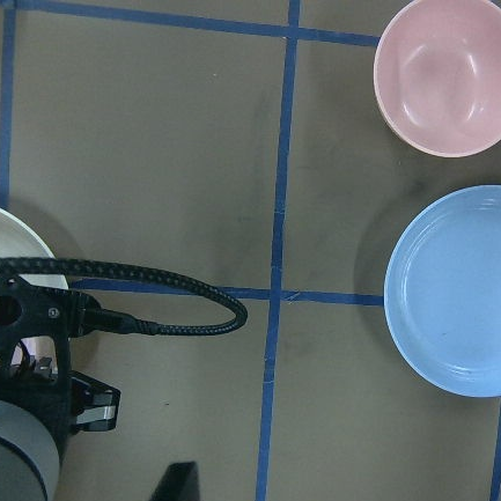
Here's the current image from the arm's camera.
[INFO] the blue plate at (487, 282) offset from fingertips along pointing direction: 0.369 meters
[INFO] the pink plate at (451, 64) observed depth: 0.497 meters
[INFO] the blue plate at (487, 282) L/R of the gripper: Right
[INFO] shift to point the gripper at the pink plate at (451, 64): Right by 0.109 meters, then up by 0.216 meters
